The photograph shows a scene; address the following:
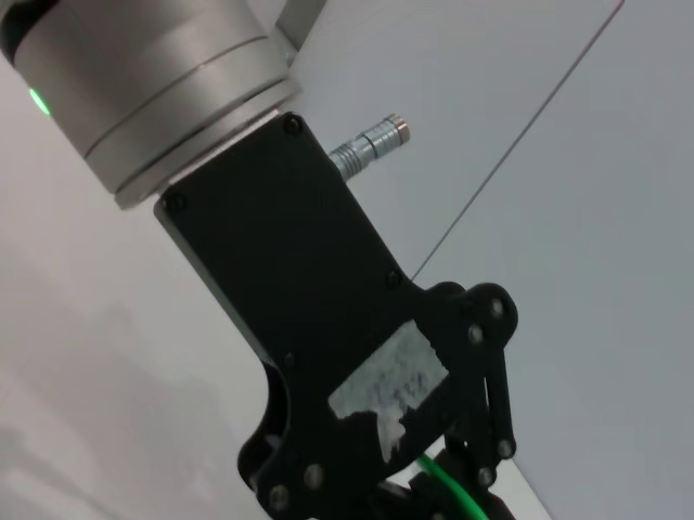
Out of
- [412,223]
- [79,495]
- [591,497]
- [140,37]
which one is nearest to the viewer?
[140,37]

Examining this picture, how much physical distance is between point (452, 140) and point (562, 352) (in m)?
0.22

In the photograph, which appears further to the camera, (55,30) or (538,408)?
(538,408)

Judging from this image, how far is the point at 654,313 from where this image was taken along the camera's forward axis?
42.7 cm

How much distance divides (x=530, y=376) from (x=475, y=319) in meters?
0.35

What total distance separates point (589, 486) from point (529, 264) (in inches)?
6.44

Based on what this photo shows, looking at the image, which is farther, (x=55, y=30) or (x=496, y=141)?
(x=496, y=141)

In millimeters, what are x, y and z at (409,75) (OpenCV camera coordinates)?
(54, -185, 651)

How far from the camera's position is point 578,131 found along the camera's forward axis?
0.49 metres

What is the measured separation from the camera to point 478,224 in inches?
21.85

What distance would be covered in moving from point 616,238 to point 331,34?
463 millimetres

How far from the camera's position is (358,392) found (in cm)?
15.6

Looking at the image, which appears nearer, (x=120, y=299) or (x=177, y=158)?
(x=177, y=158)

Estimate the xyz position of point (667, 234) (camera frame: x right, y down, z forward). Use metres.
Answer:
(0.202, -0.017, 0.427)

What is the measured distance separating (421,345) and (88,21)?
0.10 metres

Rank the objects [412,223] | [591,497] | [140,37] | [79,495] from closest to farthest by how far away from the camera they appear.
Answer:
1. [140,37]
2. [79,495]
3. [591,497]
4. [412,223]

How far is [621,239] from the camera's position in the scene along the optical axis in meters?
0.45

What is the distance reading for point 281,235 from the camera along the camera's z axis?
0.15m

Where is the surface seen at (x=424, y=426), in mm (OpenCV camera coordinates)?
(17, 40, 161)

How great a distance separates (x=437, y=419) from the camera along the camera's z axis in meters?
0.16

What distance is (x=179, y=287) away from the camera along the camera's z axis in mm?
390

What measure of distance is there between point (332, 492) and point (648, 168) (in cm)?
37.1

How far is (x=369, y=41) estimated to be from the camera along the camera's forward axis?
0.72m
